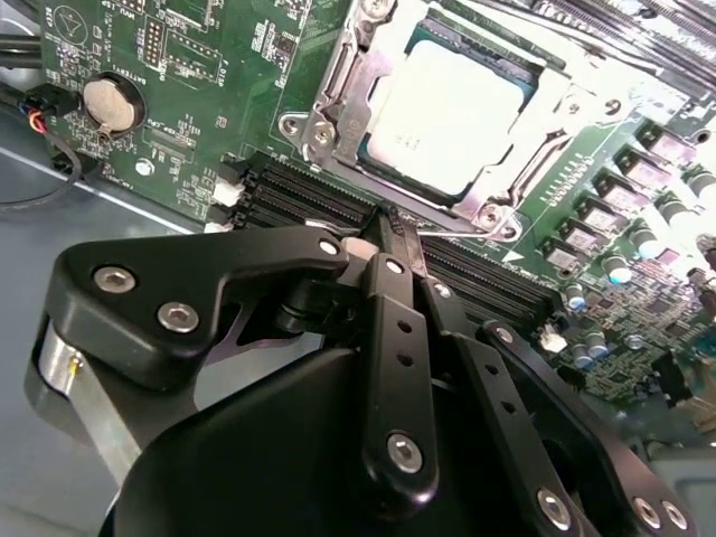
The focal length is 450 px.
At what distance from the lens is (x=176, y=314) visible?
0.074 meters

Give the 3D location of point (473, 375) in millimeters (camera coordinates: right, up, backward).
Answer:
(24, -23, -91)

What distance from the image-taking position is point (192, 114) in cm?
17.1

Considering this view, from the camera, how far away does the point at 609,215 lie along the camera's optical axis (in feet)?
0.523

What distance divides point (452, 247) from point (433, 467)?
13.0 centimetres

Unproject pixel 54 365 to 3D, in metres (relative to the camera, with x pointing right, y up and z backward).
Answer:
(-0.051, -0.017, -0.074)

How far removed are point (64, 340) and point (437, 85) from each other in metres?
0.123

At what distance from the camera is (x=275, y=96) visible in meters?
0.161

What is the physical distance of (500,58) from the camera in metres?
0.136

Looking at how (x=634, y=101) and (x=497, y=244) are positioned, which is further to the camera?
(x=497, y=244)

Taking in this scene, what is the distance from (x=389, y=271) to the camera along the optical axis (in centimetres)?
11.9

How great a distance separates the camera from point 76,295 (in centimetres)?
6.8

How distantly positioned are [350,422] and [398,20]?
11.7 cm

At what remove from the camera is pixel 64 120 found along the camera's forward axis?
0.182m

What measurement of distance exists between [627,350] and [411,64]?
6.53 inches

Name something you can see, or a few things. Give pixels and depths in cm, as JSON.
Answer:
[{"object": "metal-framed socket", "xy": [337, 101], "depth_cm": 15.2}, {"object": "cpu", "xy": [448, 106], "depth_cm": 14.4}, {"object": "coin battery", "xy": [113, 106], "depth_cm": 16.7}]

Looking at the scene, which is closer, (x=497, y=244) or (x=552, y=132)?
(x=552, y=132)
